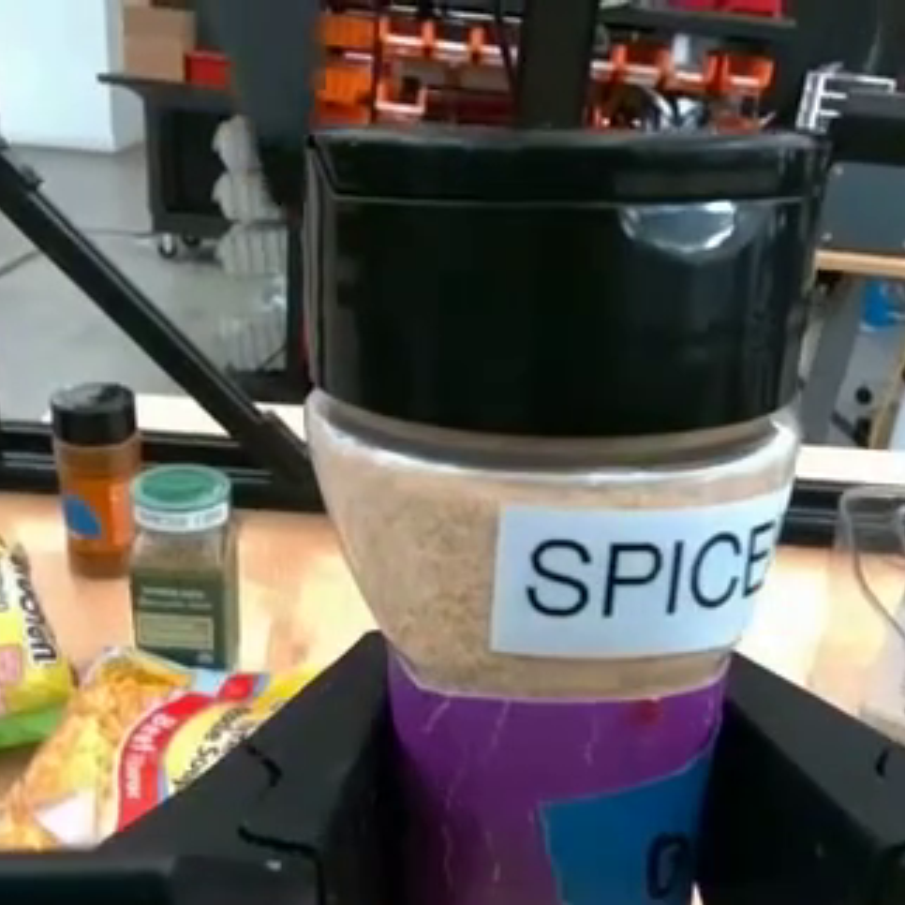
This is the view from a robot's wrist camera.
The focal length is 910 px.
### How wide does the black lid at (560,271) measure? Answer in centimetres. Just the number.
2.1

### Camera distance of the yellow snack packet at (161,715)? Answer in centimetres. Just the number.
36.7

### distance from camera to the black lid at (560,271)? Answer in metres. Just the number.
0.063

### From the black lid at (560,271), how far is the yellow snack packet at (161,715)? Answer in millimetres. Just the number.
342

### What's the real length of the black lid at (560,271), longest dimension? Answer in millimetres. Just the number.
39

